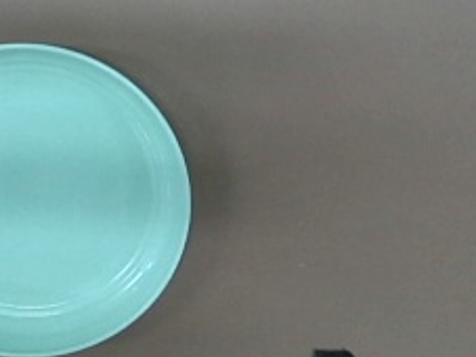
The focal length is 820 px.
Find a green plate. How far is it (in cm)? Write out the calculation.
Position in the image: (26, 190)
Edge pixels: (24, 45), (24, 355)
Apparent size = 355 - 45 = 310 px
Actual size: about 19.6 cm
Distance = focal length * actual size / apparent size = 820 * 19.6 / 310 = 51.8 cm
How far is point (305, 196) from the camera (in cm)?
51.3
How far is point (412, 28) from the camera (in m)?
0.49
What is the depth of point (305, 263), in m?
0.52
